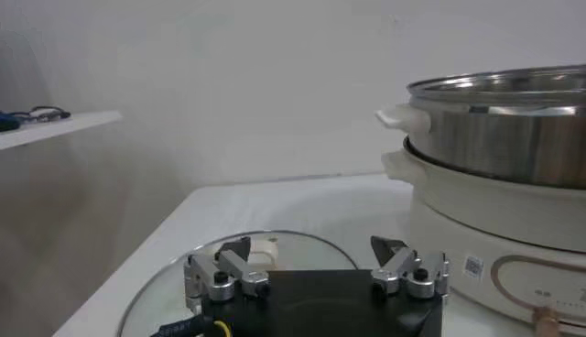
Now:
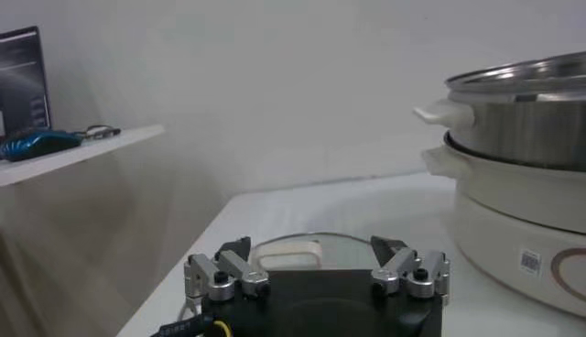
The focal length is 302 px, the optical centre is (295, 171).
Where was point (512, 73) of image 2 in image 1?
[469, 83]
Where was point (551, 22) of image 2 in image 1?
[508, 38]
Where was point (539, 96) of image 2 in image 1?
[491, 109]
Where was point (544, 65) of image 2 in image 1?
[498, 78]
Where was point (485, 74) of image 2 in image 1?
[445, 82]
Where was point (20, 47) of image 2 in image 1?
out of view
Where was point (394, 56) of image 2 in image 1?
[362, 57]
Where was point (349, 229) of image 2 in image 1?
[309, 228]
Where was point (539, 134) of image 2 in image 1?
[489, 145]
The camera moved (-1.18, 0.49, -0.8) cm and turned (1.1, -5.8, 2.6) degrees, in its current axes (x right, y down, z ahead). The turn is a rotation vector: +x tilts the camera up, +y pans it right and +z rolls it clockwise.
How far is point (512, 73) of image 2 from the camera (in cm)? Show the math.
Match in image 1: (469, 83)
Lens distortion: small
Corrected for the turn = (469, 83) rotated by (-1.1, 5.8, -2.6) degrees = (507, 75)
Parallax in x = 507 - 512 = -5 px, too small to triangulate
Depth ≈ 40.9 cm
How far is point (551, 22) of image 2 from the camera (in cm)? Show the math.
Match in image 1: (508, 38)
Lens distortion: small
Corrected for the turn = (508, 38) rotated by (-1.1, 5.8, -2.6) degrees = (548, 24)
Parallax in x = 548 - 551 = -3 px, too small to triangulate
Depth ≈ 57.0 cm
